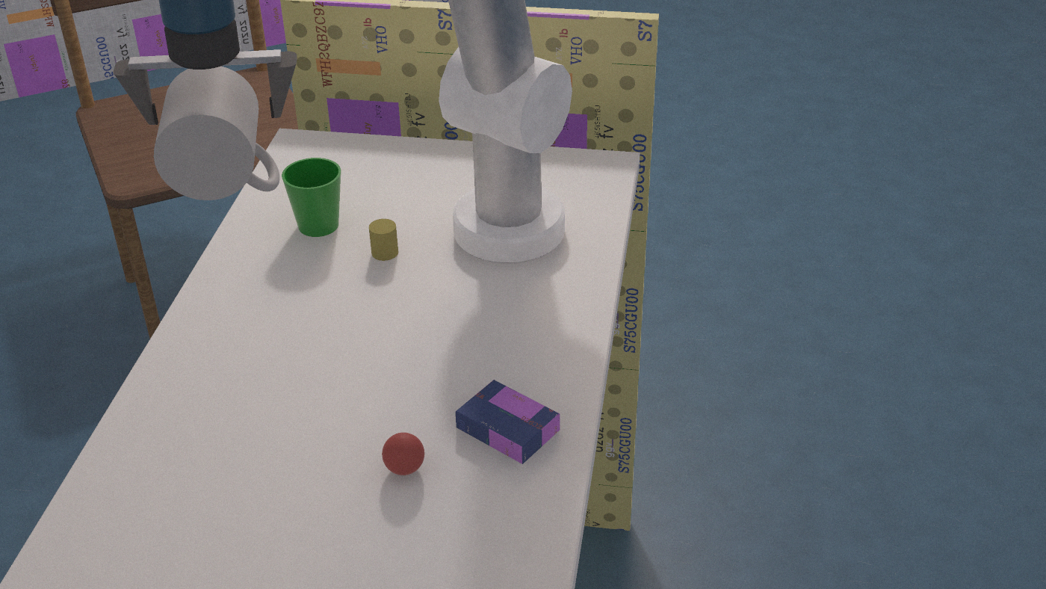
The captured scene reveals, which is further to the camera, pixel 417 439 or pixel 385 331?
pixel 385 331

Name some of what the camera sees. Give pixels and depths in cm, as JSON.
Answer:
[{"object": "cup", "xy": [314, 194], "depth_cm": 149.8}, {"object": "cylinder", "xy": [383, 239], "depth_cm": 148.5}]

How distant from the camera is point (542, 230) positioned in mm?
1488

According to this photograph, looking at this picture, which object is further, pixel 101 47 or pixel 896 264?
pixel 101 47

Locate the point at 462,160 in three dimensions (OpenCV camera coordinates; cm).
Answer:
(-8.1, -18.0, 168.5)

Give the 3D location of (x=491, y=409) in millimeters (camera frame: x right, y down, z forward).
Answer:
(-32, 115, 1259)

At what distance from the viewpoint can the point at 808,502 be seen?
2346 mm

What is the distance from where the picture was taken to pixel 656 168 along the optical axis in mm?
3292

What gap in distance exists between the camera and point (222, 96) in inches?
40.98

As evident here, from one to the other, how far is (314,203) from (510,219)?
0.24 m

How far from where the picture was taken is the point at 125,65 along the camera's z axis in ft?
3.37

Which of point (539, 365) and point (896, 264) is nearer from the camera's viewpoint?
point (539, 365)

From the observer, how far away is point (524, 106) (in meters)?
1.36

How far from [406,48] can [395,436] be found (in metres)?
0.74

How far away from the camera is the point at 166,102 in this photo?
1.06 meters

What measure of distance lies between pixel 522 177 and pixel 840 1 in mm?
2947

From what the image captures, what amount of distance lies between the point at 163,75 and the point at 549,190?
2.51 meters

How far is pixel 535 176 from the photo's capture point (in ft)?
4.83
